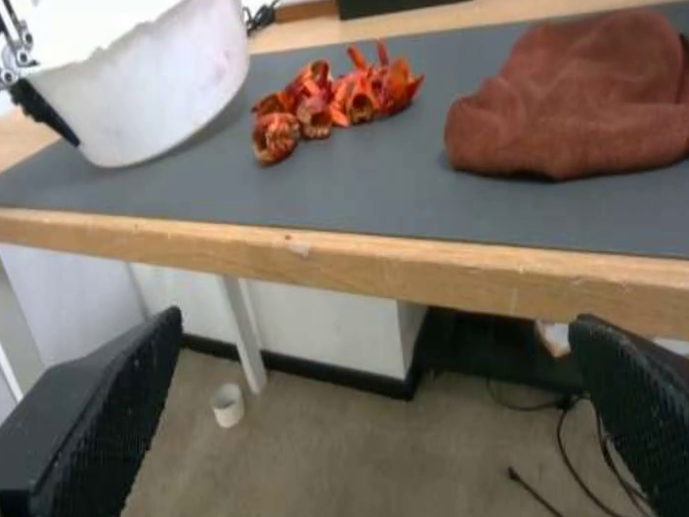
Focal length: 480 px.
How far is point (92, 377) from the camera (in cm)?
9.0
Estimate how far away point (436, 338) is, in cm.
135.5
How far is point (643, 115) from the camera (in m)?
0.257
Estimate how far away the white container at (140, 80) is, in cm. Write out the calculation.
Real span ≈ 18.7 cm
Edges: (61, 115), (246, 35)
Span in the image = √((246 − 61)² + (115 − 35)²) = 202 px
Depth = focal length × real span ÷ span in the image = 480 × 18.7 ÷ 202 = 44.4 cm
